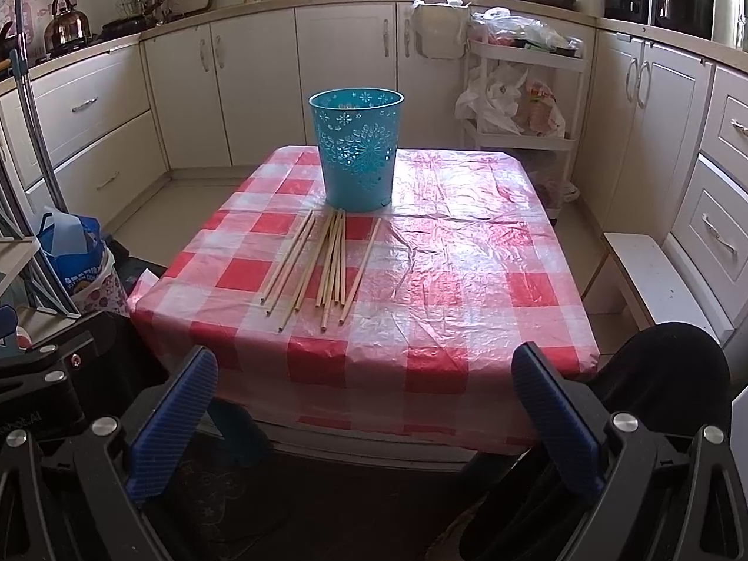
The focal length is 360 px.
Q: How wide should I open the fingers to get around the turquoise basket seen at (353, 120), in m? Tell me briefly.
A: In reality, the turquoise basket seen at (353, 120) is 0.11 meters wide.
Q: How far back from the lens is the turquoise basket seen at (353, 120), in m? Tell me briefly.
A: The distance from the camera to the turquoise basket seen at (353, 120) is 0.43 meters.
